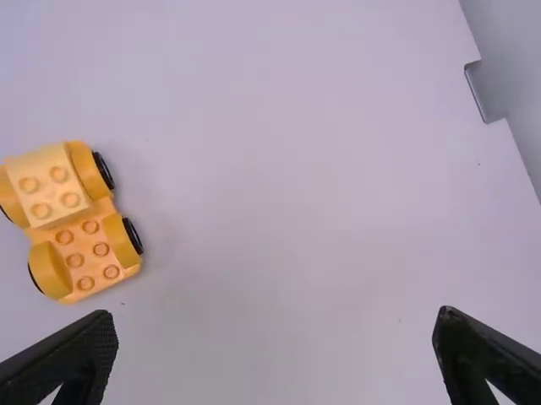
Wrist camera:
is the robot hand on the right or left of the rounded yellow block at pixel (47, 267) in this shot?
Right.
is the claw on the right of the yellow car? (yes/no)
Yes.
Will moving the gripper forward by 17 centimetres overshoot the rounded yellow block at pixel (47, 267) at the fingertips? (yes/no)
Yes.
